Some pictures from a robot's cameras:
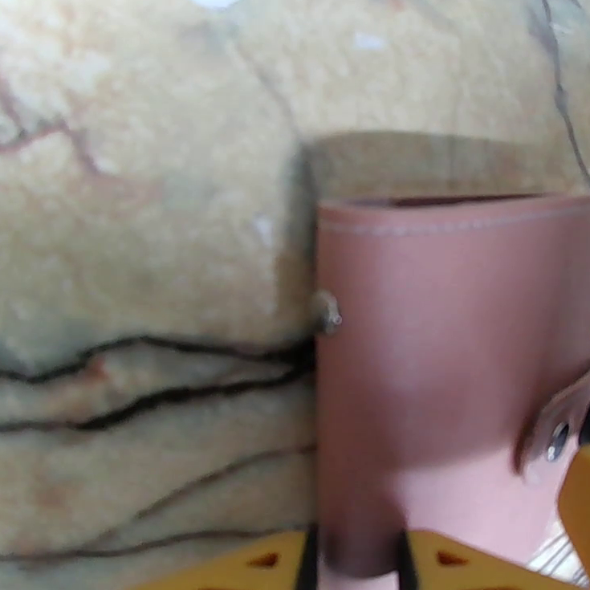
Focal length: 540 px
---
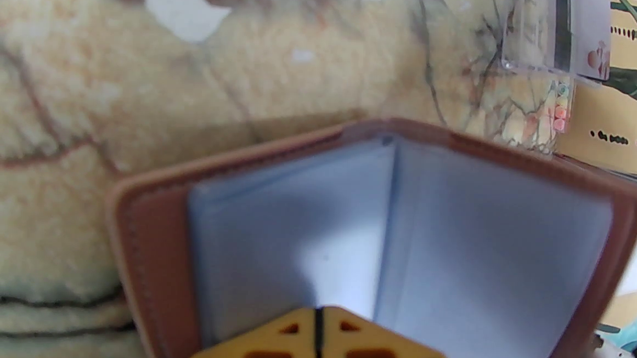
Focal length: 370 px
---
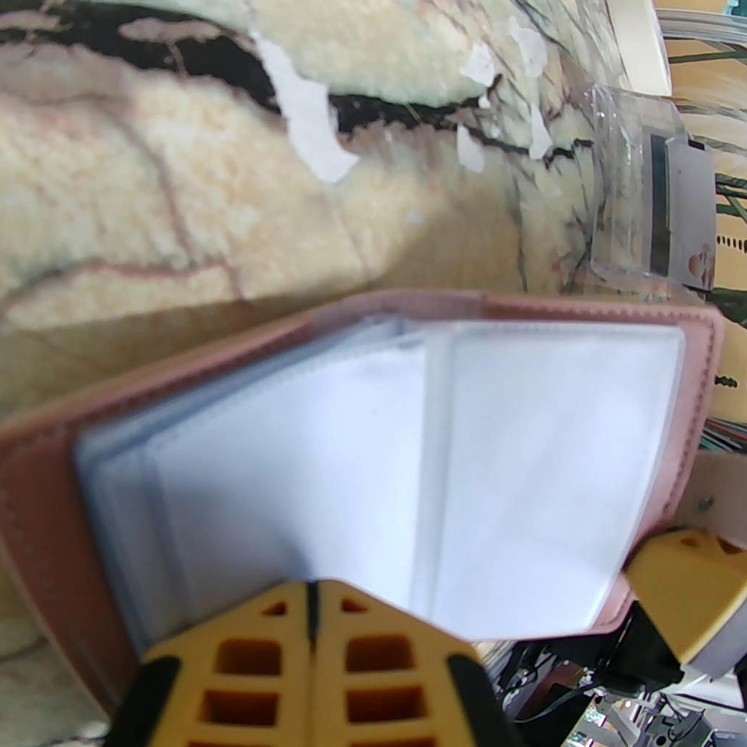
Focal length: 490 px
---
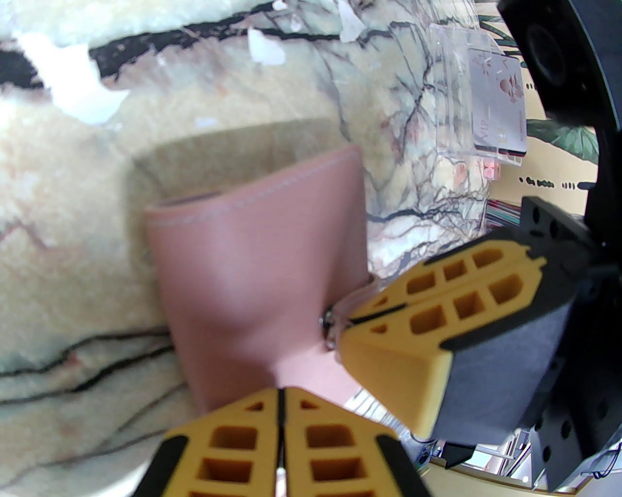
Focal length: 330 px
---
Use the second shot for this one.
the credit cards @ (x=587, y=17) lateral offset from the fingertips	right by 0.192 meters
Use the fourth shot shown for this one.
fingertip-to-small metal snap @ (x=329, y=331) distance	0.029 meters
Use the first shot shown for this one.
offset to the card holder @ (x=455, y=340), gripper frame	right by 0.021 meters, up by 0.037 meters, forward by 0.008 meters
